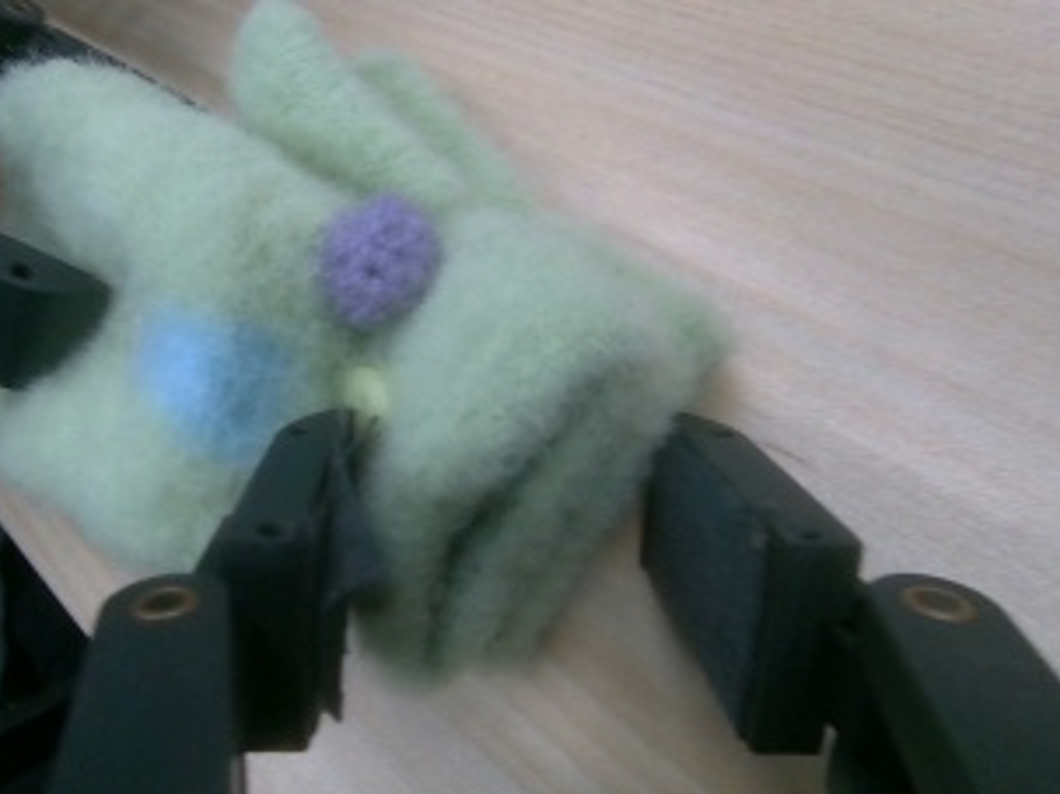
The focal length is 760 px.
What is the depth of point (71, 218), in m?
0.112
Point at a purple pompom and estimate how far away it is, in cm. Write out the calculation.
Location: (379, 246)
Endpoints: (326, 285), (435, 230)
Size in the image = sqrt((435 - 326)^2 + (285 - 230)^2) = 122 px
True size ≈ 1.6 cm
Distance = focal length * true size / size in the image = 760 * 1.6 / 122 = 10.0 cm
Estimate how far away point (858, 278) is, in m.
0.109
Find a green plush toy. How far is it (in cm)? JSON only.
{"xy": [323, 246], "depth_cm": 9.7}
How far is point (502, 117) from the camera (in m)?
0.144
